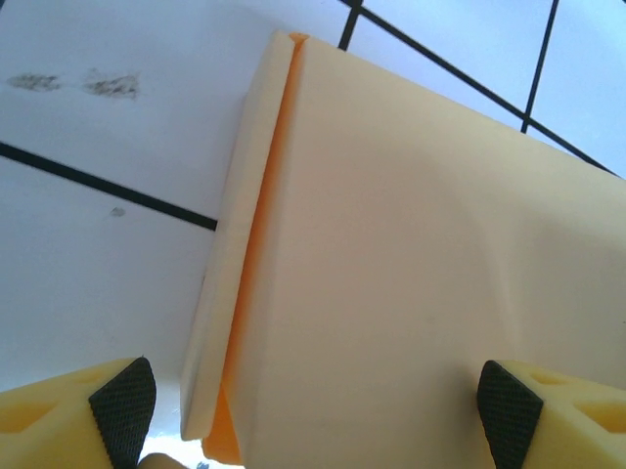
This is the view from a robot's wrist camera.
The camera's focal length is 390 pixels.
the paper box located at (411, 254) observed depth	10.5 cm
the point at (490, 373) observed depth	8.8 cm
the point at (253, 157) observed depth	10.2 cm
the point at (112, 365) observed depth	8.3 cm
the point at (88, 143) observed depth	11.5 cm
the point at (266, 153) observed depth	10.2 cm
